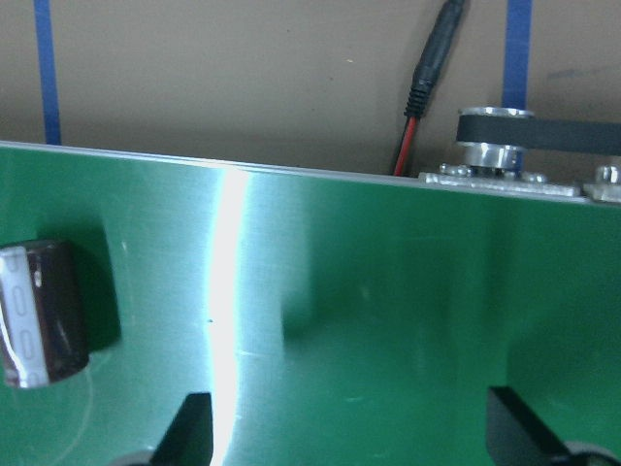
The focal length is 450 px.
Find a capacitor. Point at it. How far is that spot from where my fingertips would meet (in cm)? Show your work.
Where the fingertips would meet: at (346, 398), depth ≈ 16.0 cm
Capacitor: at (39, 311), depth ≈ 17.4 cm
Ahead = object depth - fingertip depth = 17.4 - 16.0 = 1.4 cm
Right of the fingertips ≈ -11.8 cm
Down from the fingertips ≈ -2.9 cm
Straight-line distance = sqrt(ahead^2 + right^2 + down^2) = sqrt(1.4^2 + (-11.8)^2 + (-2.9)^2) = 12.2 cm
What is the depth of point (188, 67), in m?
0.23
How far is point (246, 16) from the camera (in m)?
0.22
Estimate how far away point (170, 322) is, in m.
0.18
